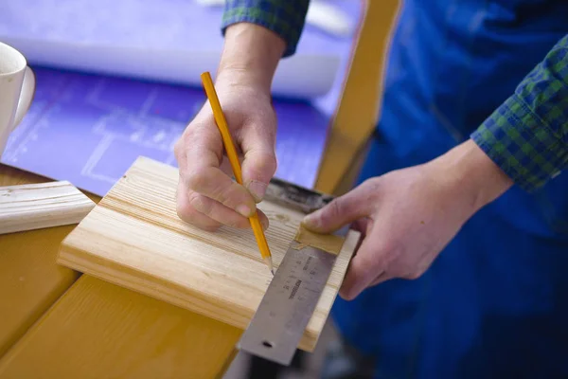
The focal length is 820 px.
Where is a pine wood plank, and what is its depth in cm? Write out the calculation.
Location: (186, 252)
Endpoints: (80, 224), (336, 295)
Apparent span = sqrt((336 - 80)^2 + (295 - 224)^2) = 266 px
Real span ≈ 20.1 cm
Depth = focal length * real span / apparent span = 820 * 20.1 / 266 = 62.0 cm
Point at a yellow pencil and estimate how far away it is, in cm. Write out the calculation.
Location: (235, 163)
Endpoints: (204, 72), (273, 273)
Apparent span = sqrt((273 - 204)^2 + (273 - 72)^2) = 213 px
Real span ≈ 16.7 cm
Depth = focal length * real span / apparent span = 820 * 16.7 / 213 = 64.3 cm
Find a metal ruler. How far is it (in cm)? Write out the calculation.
Location: (289, 285)
Endpoints: (274, 361), (311, 190)
Apparent span = sqrt((311 - 274)^2 + (361 - 190)^2) = 175 px
Real span ≈ 13.0 cm
Depth = focal length * real span / apparent span = 820 * 13.0 / 175 = 60.9 cm
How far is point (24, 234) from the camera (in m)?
0.634
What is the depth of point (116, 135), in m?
0.846
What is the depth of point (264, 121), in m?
0.693
